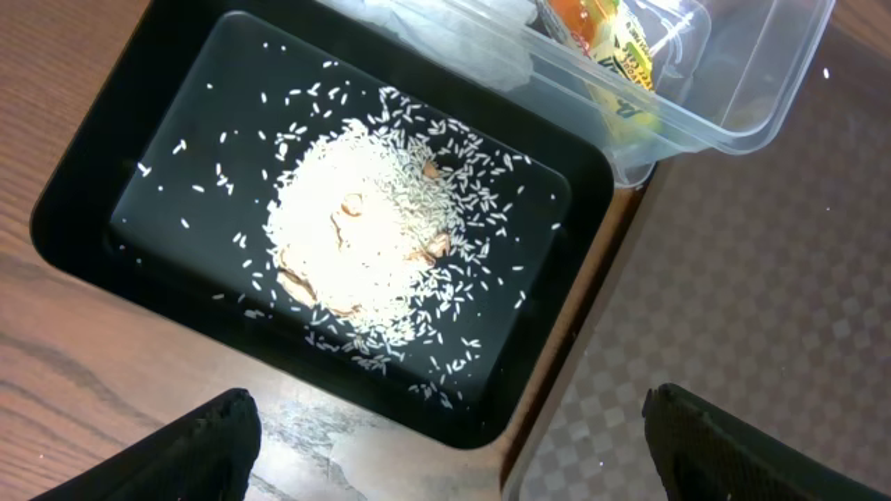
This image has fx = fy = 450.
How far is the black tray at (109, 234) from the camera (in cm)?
24.3
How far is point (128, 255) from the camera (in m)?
0.267
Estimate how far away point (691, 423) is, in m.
0.080
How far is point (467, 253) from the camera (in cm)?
28.8
